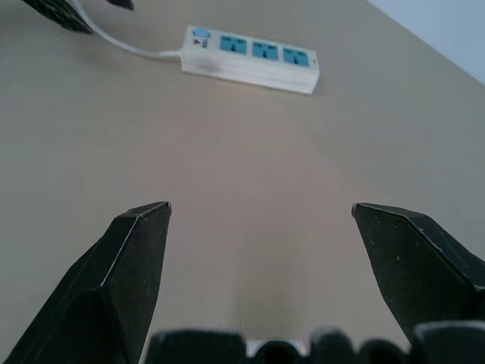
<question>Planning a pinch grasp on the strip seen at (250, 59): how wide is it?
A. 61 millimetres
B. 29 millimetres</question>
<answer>A</answer>
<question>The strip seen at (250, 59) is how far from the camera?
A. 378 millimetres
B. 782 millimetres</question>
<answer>A</answer>
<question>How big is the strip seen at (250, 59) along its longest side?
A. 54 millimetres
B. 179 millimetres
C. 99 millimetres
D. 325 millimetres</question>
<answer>B</answer>
